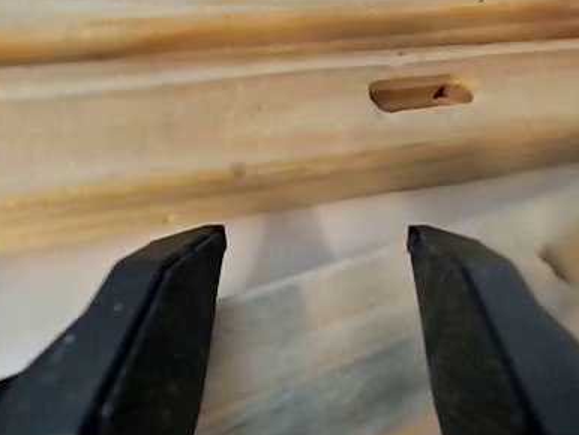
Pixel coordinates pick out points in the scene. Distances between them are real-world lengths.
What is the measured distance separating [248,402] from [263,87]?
7.4 centimetres

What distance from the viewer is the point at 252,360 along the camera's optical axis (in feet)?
0.307

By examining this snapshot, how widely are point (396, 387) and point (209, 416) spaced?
0.037 metres

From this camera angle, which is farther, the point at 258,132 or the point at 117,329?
the point at 258,132

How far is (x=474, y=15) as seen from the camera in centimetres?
13.0

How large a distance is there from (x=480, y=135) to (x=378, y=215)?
0.035 m

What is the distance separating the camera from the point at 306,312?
99 mm

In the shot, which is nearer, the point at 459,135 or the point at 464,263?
the point at 464,263

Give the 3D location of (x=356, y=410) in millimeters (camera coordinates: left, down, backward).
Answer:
(-13, 38, -90)

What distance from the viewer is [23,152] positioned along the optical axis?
10.1 centimetres

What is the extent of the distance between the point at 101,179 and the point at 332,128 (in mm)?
54

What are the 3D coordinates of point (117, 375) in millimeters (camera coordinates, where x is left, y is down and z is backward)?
(21, 19, -58)

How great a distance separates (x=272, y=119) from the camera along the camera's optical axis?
112 millimetres

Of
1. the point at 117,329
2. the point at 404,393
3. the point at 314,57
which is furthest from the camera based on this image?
the point at 314,57

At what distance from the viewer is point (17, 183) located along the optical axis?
9.8 centimetres

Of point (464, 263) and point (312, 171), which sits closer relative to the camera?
point (464, 263)

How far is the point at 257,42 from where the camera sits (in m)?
0.120

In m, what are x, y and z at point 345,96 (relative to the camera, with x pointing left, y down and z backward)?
(-0.015, -0.032, -0.118)

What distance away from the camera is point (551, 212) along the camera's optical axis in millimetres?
114

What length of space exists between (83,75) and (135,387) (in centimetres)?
7.9

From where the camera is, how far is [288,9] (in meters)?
0.116

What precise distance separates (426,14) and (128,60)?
0.081 metres

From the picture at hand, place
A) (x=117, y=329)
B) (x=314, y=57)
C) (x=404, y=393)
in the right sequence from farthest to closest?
(x=314, y=57)
(x=404, y=393)
(x=117, y=329)
